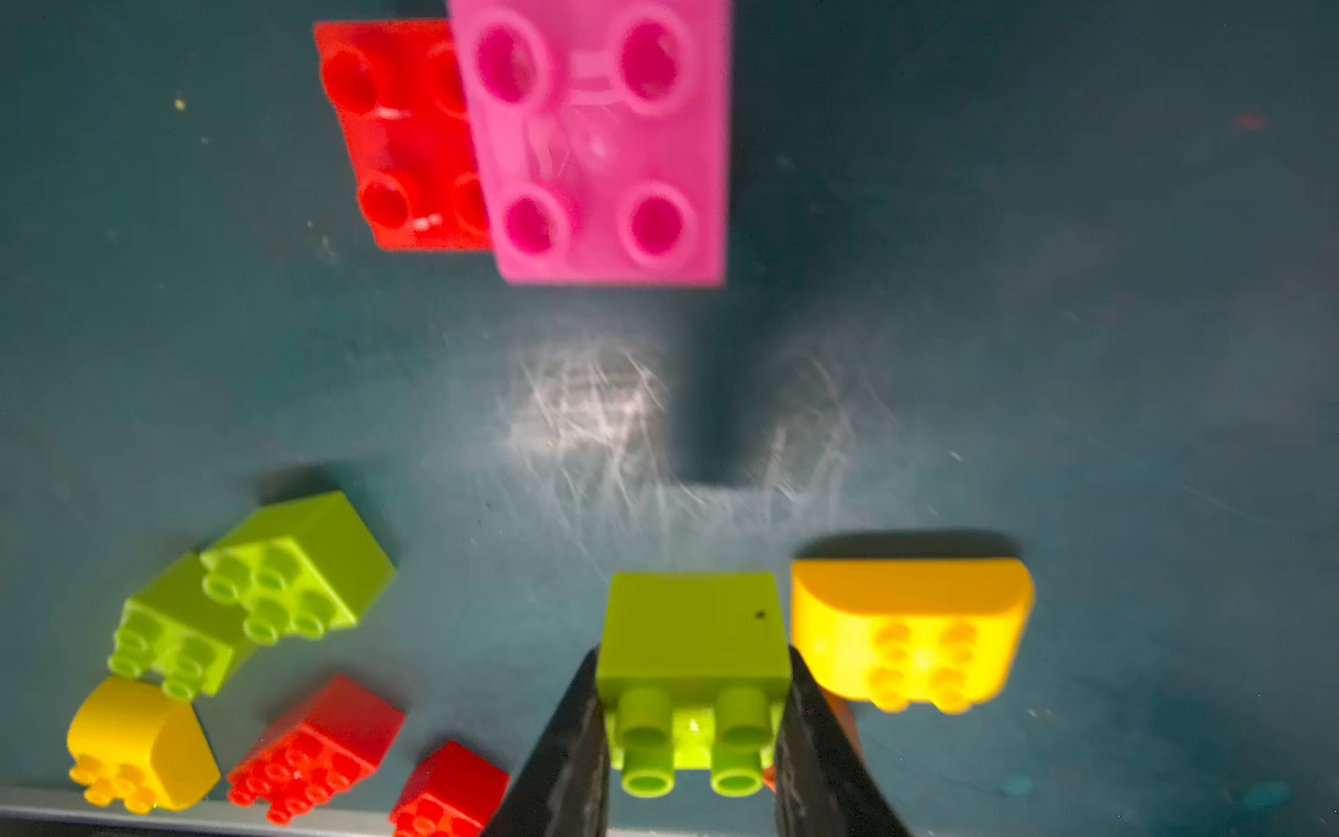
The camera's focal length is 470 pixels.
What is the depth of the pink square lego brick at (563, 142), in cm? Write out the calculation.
Actual span ≈ 3.2 cm
Endpoints: (474, 142), (727, 142)
Apparent span = 727 - 474 = 253 px
Distance = focal length · actual span / apparent span = 470 · 3.2 / 253 = 5.9 cm
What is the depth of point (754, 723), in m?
0.079
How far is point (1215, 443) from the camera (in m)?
0.113
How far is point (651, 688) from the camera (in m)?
0.082
